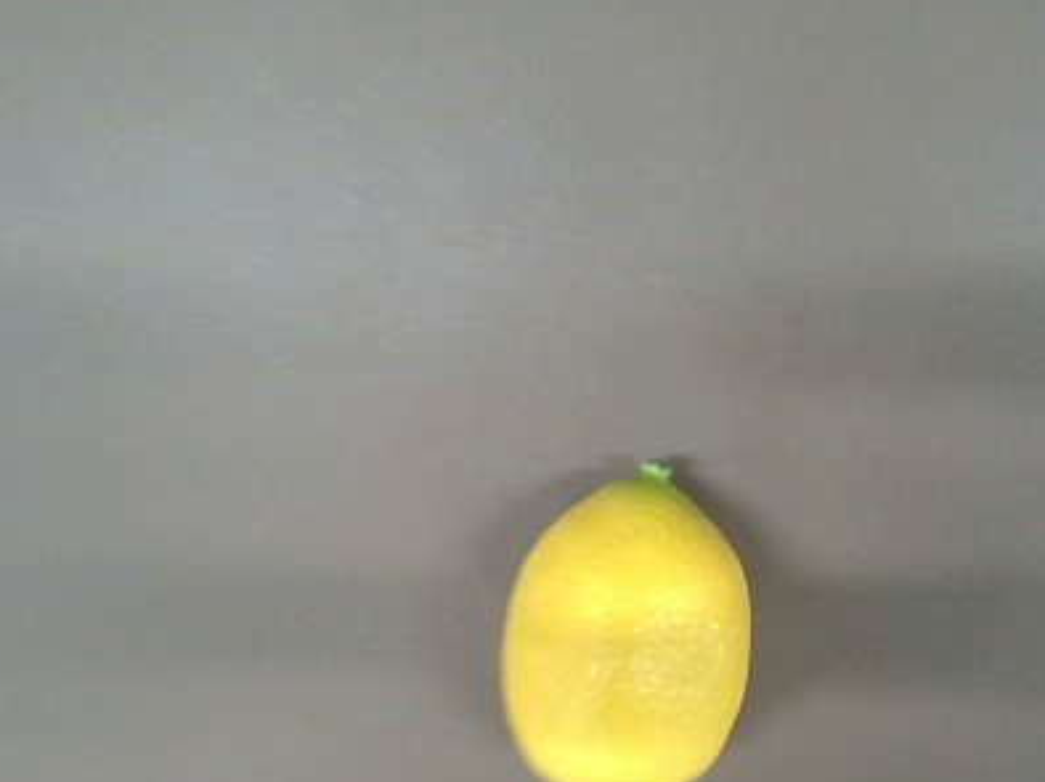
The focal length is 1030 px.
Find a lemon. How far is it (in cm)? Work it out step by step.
Pixel: (629, 600)
Opposite edges: (547, 533), (706, 771)
Apparent span = sqrt((706 - 547)^2 + (771 - 533)^2) = 286 px
True span ≈ 7.0 cm
Distance = focal length * true span / apparent span = 1030 * 7.0 / 286 = 25.2 cm
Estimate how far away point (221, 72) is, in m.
0.258
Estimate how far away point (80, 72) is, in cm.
26.0
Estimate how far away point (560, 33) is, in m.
0.249
